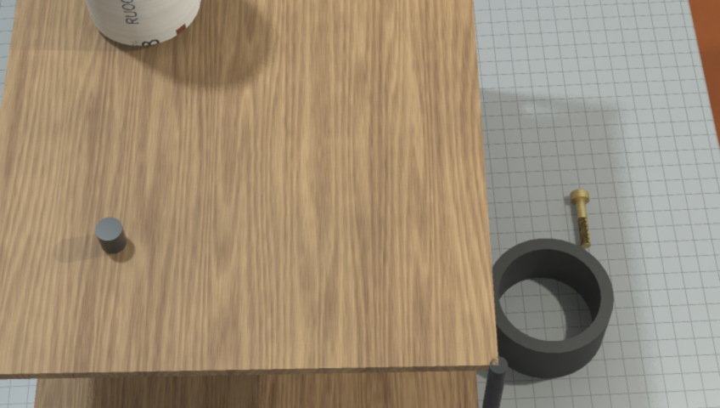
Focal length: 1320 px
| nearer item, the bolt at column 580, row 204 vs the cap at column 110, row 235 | the cap |
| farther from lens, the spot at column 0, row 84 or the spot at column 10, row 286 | the spot at column 0, row 84 |
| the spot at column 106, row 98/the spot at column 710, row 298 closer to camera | the spot at column 106, row 98 |
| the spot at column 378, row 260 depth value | 71.6 cm |
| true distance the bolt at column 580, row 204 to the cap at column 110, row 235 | 47.0 cm |
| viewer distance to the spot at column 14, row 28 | 80.0 cm |
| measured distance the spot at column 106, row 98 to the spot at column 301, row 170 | 12.6 cm |
